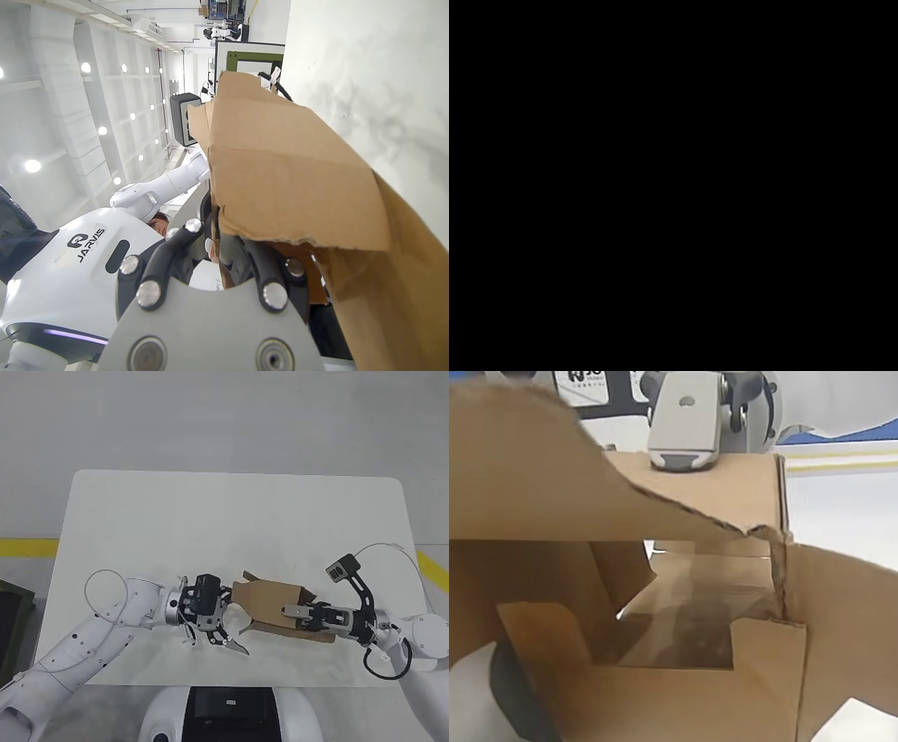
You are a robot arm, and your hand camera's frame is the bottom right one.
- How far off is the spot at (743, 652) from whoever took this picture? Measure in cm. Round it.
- 10cm.
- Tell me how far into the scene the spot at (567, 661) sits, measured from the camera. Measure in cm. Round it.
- 12cm.
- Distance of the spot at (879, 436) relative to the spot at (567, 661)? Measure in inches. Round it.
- 135in.
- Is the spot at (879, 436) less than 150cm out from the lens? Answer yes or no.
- No.
